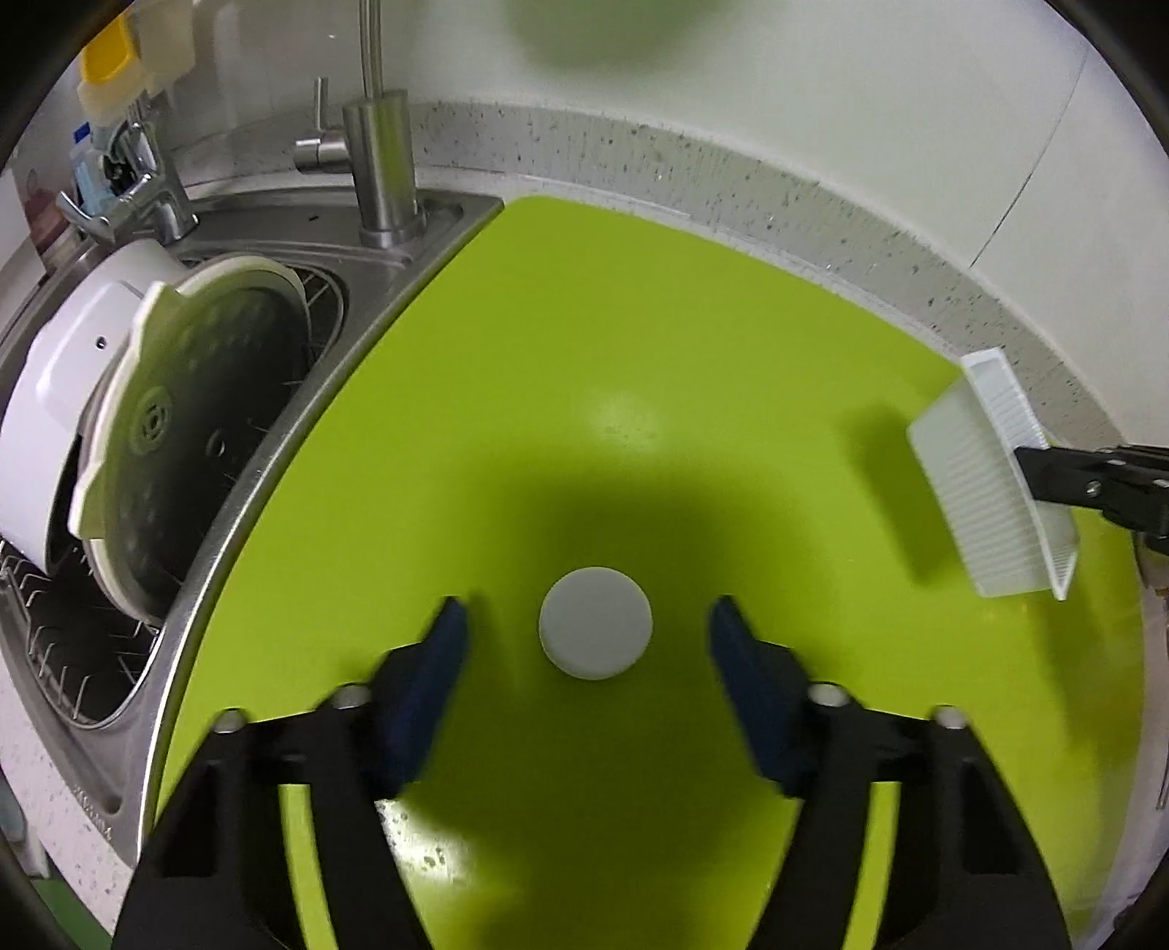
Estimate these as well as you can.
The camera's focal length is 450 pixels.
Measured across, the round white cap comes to 3.2 cm.
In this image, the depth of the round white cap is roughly 11.8 cm.
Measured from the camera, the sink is 15.2 cm away.
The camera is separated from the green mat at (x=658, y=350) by 18.6 cm.
